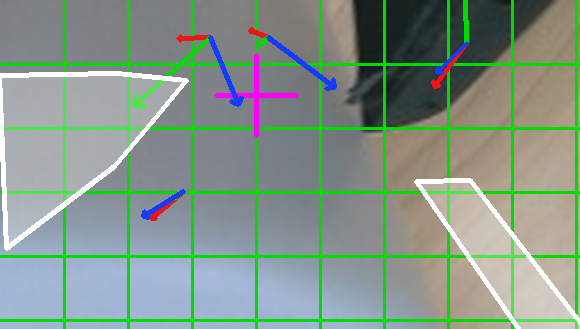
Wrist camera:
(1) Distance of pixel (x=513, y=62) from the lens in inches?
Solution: 8 in.
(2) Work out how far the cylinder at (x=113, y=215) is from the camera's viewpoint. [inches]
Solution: 3 in.
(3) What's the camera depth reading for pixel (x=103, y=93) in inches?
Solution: 4 in.
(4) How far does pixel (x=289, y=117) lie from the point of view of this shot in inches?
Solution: 3 in.
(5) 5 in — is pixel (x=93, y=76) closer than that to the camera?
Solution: Yes.
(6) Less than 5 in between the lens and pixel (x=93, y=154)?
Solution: Yes.
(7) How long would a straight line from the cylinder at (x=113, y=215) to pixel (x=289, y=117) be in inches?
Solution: 1 in.
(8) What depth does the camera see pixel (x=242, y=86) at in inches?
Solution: 3 in.
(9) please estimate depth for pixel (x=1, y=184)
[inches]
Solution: 3 in.
